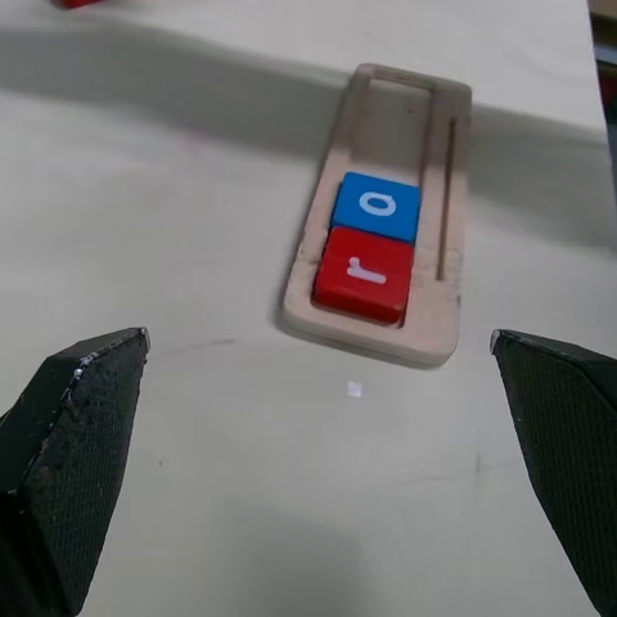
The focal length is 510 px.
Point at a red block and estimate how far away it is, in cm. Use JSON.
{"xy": [365, 273], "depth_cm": 16.5}
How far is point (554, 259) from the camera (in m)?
0.194
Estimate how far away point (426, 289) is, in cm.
16.9
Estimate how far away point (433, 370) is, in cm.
16.5
